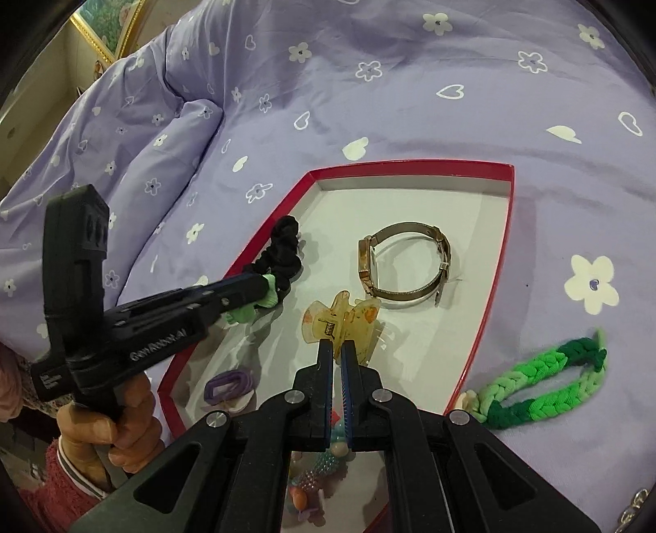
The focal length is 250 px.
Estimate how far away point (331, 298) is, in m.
0.185
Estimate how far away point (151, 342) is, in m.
0.092
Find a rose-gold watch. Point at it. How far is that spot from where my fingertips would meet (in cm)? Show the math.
Where the fingertips would meet: pixel (335, 350), depth ~ 12.9 cm
Rose-gold watch: pixel (365, 247), depth ~ 16.2 cm
Ahead = object depth - fingertip depth = 16.2 - 12.9 = 3.3 cm
Right of the fingertips ~ 2.0 cm
Down from the fingertips ~ -5.9 cm
Straight-line distance = sqrt(ahead**2 + right**2 + down**2) = sqrt(3.3**2 + 2.0**2 + (-5.9)**2) = 7.0 cm
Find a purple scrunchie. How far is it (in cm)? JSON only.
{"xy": [240, 380], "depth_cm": 17.0}
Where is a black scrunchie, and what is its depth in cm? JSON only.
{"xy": [281, 260], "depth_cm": 21.0}
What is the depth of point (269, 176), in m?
0.337
